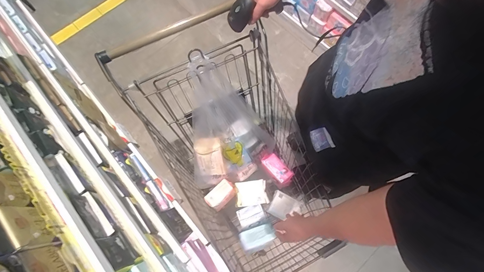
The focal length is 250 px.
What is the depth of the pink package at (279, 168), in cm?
97.3
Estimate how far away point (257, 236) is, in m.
0.84
